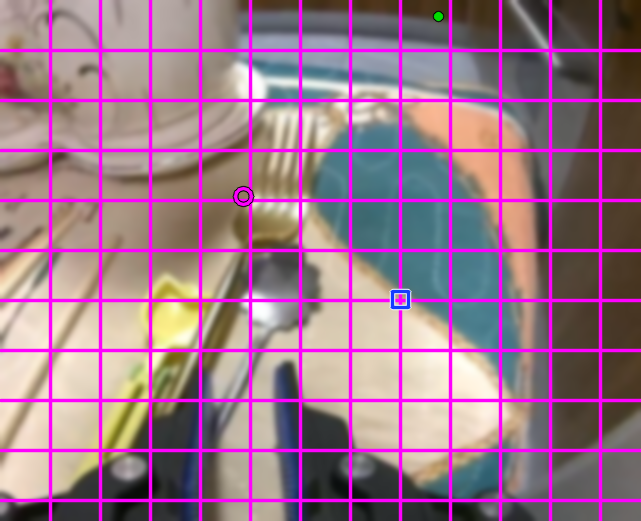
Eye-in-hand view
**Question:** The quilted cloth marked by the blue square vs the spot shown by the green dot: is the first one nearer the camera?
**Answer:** Yes

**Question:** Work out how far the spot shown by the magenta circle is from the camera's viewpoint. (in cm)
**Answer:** About 18.7 centimeters

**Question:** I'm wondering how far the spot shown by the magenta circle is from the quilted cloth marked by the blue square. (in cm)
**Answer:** About 8.0 centimeters

